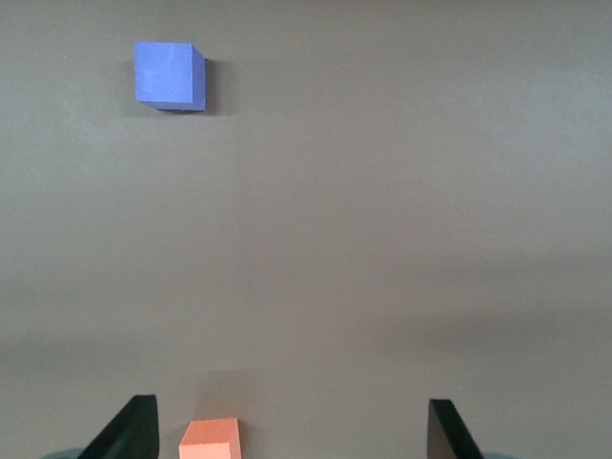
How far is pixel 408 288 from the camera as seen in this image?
1.895ft

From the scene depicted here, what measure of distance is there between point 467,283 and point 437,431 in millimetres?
476

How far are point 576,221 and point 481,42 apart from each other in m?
0.25

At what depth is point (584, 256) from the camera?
0.57 metres

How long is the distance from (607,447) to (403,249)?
0.41m

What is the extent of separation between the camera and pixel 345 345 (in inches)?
23.10

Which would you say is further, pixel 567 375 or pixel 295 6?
pixel 567 375

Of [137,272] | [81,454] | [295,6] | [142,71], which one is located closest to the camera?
[81,454]

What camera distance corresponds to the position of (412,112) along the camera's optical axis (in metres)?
0.55

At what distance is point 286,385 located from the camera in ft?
1.95

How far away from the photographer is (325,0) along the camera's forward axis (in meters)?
0.54

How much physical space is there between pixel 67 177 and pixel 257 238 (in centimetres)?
23.8

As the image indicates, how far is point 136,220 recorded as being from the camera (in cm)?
56.9

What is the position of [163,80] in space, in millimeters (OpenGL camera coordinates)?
(-149, 156, -491)

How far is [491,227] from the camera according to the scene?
568 mm

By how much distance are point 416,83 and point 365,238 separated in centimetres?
19.6

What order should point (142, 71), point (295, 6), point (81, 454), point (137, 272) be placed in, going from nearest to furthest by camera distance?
point (81, 454)
point (142, 71)
point (295, 6)
point (137, 272)

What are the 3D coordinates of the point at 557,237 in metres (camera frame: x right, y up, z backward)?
(0.321, -0.010, -0.569)

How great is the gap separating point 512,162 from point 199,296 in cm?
42.4

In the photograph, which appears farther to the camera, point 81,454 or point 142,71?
point 142,71

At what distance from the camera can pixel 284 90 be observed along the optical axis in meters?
0.55

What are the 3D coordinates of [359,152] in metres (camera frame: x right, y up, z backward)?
(0.065, 0.093, -0.558)

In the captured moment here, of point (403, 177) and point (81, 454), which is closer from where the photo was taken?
point (81, 454)
